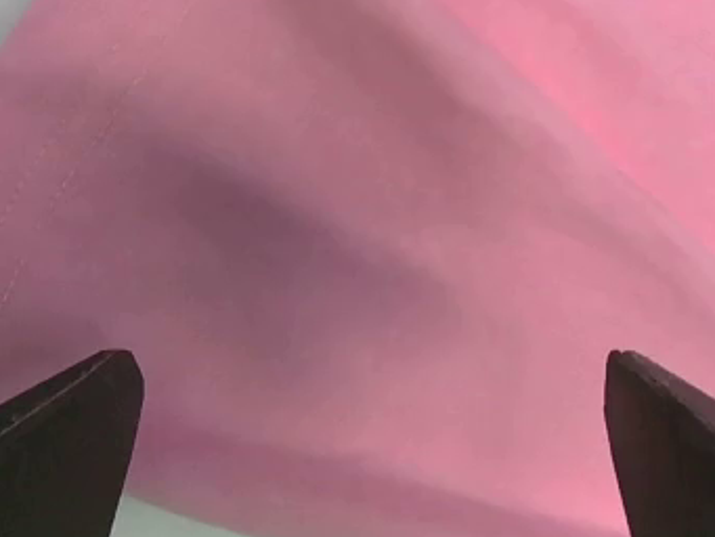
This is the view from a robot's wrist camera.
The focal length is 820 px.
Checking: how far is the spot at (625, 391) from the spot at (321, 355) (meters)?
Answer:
0.08 meters
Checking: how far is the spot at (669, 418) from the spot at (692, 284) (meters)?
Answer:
0.11 meters
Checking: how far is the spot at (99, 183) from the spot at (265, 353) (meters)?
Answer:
0.05 meters
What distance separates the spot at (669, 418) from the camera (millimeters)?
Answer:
112 millimeters
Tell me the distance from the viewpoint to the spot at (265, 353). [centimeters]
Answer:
18 centimeters
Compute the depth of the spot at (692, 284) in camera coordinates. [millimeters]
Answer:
213 millimeters
